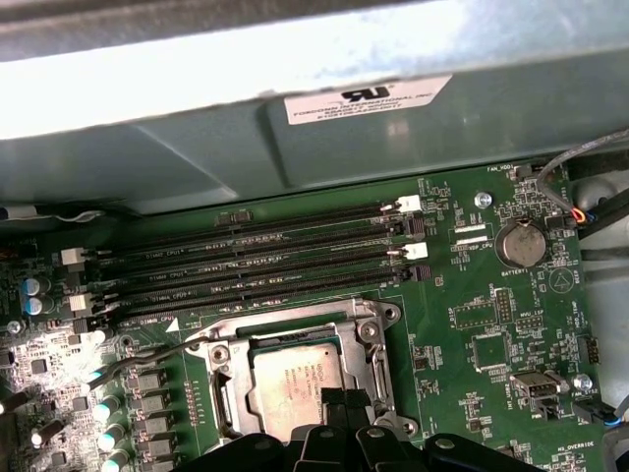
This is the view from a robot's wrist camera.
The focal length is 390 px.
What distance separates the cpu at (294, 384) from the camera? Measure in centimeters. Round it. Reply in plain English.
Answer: The camera sees the cpu at (294, 384) at a depth of 18cm.
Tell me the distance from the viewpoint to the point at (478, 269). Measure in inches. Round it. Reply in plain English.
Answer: The depth of the point at (478, 269) is 7in.
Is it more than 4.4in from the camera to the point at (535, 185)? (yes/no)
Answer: yes
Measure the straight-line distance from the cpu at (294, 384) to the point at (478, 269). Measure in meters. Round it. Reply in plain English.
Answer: The actual distance between the cpu at (294, 384) and the point at (478, 269) is close to 0.10m.
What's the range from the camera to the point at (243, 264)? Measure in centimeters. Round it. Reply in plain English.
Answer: The range from the camera to the point at (243, 264) is 18cm.
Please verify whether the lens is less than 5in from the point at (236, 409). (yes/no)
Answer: no
